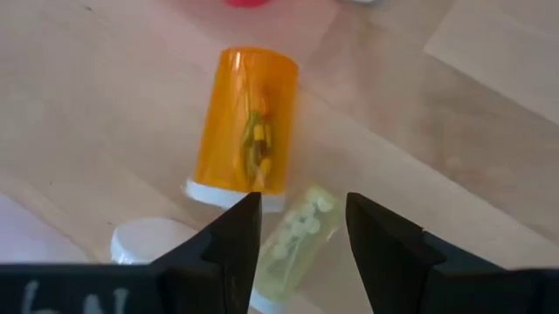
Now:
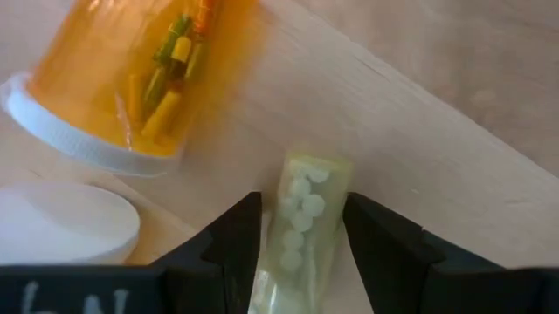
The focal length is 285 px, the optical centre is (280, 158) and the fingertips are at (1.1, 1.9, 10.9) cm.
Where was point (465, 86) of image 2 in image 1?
[441, 155]
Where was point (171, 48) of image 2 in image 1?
[252, 134]
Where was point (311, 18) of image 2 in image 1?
[330, 109]
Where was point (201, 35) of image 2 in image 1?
[265, 118]
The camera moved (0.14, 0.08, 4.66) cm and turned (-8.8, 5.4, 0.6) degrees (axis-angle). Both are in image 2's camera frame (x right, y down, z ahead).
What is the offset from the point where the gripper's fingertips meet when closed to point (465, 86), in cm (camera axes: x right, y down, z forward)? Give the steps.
Match in image 1: (441, 155)
Lens distortion: small
With the camera's turn undone = (441, 155) rotated by (8.8, -5.4, -0.6) degrees = (409, 110)
Parallax in x = 409 - 465 = -56 px
Pixels from centre = 409 - 280 = 129 px
Depth = (focal length × move right - pixels from centre × move ahead) / parallax = (285 × 0.14 - 129 × 4.66) / (-56) = (39.9 - 601.14) / (-56) = -561.24 / (-56) = 10.0 cm
Right of the camera = (x - centre x) × depth / focal length = (465 - 280) × 10.0 / 285 = 6.5 cm
Down from the camera = (y - centre y) × depth / focal length = (86 - 158) × 10.0 / 285 = -2.5 cm
Offset = (right, down, depth) - fingertips = (6.5, -2.5, 10.0) - (1.1, 1.9, 10.9) = (5.4, -4.4, -0.9) cm
Would the fingertips close on that exact spot? no
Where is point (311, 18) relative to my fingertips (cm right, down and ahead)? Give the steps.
Match in image 1: (330, 109)
Lens distortion: small
With the camera's turn undone = (330, 109) rotated by (8.8, -5.4, -0.6) degrees = (303, 63)
Parallax in y = 63 - 18 = 45 px
Pixels from centre = 63 - 158 = -95 px
Depth = (focal length × move down - pixels from centre × move ahead) / parallax = (285 × 0.08 - (-95) × 4.66) / 45 = (22.8 - (-442.7)) / 45 = 465.5 / 45 = 10.3 cm
Right of the camera = (x - centre x) × depth / focal length = (311 - 280) × 10.3 / 285 = 1.1 cm
Down from the camera = (y - centre y) × depth / focal length = (18 - 158) × 10.3 / 285 = -5.1 cm
Offset = (right, down, depth) - fingertips = (1.1, -5.1, 10.3) - (1.1, 1.9, 10.9) = (0.0, -7.0, -0.6) cm
Would the fingertips close on that exact spot? no
